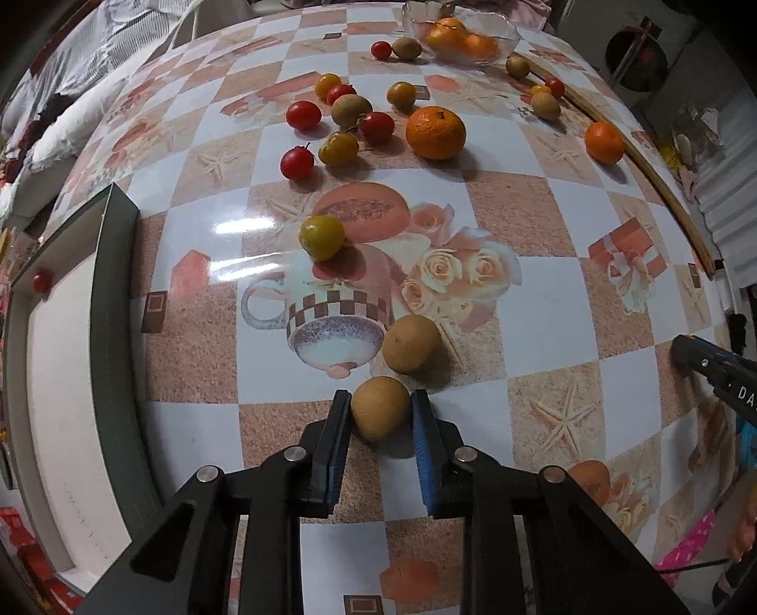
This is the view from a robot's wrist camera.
* **the brown fruit at 414,338 aperture needed:** 0.026 m
* **the brown fruit at 414,338 z-depth:** 0.114 m
